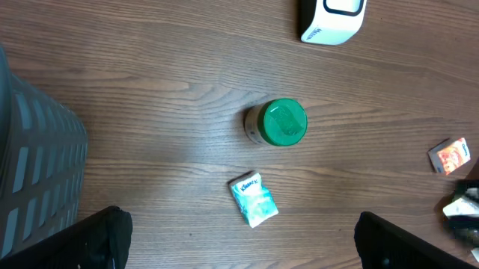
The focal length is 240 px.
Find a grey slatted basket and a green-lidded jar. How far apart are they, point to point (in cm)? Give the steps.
Grey slatted basket: at (43, 138), depth ≈ 17.5 cm
Green-lidded jar: at (277, 119), depth ≈ 32.1 cm
Gap across the image ≈ 19.3 cm
Depth gap = 32.1 − 17.5 = 14.6 cm
Distance = √(gap across the image² + depth gap²) = √(19.3² + 14.6²) = 24.2 cm
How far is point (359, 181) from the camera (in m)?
0.461
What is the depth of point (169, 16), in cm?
36.7
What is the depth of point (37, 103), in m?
0.176
